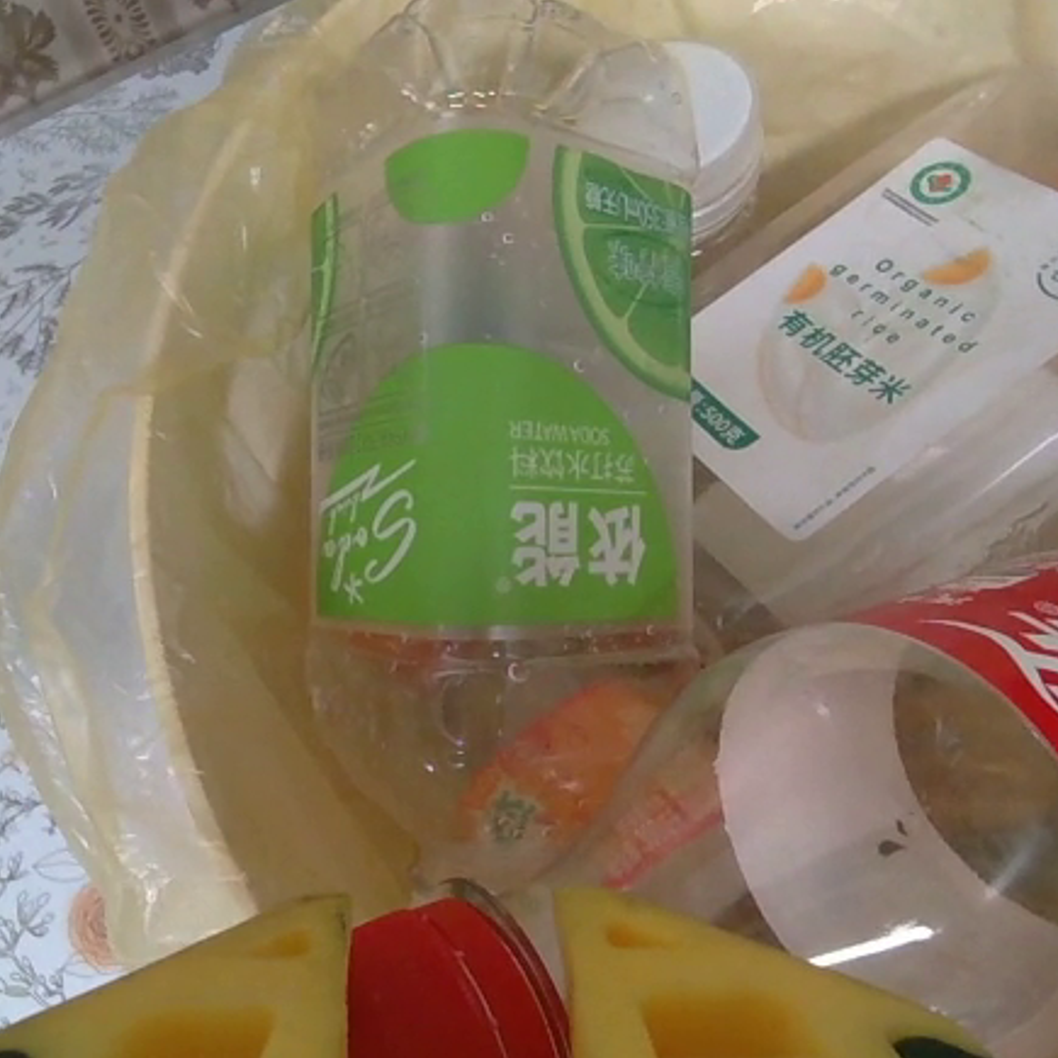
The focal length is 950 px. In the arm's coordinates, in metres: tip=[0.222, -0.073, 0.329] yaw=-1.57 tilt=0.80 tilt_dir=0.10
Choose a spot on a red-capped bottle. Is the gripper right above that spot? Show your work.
Red-capped bottle: at (465, 1044)
Spot straight below the gripper: (456, 937)
Offset right in the picture ≈ 0.002 m
Offset up in the picture ≈ -0.008 m
Picture right, in the arm's axes = (cos(yaw), sin(yaw)) = (cos(-1.57), sin(-1.57)) = (0.001, -1.000)
Picture up, in the arm's axes = (-sin(yaw), cos(yaw)) = (1.000, 0.001)
Move = offset right × picture right + offset up × picture up = 0.002 × (0.001, -1.000) + (-0.008) × (1.000, 0.001) = (-0.008, -0.002) m
Target = tip + move = (0.222, -0.073) + (-0.008, -0.002) = (0.214, -0.075) m
Length of the move = √((-0.008)² + (-0.002)²) = 0.008 m
Lined up (within 0.02 m)? 0.008 < 0.02, so yes
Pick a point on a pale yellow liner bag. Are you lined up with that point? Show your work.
Pale yellow liner bag: at (113, 555)
Spot straight below the gripper: (456, 937)
Offset right in the picture ≈ -0.049 m
Offset up in the picture ≈ 0.050 m
Picture right, in the arm's axes = (cos(yaw), sin(yaw)) = (cos(-1.57), sin(-1.57)) = (0.001, -1.000)
Picture up, in the arm's axes = (-sin(yaw), cos(yaw)) = (1.000, 0.001)
Move = offset right × picture right + offset up × picture up = -0.049 × (0.001, -1.000) + 0.050 × (1.000, 0.001) = (0.050, 0.049) m
Target = tip + move = (0.222, -0.073) + (0.050, 0.049) = (0.272, -0.024) m
Length of the move = √(0.050² + 0.049²) = 0.070 m
Lined up (within 0.02 m)? 0.070 ≥ 0.02, so no
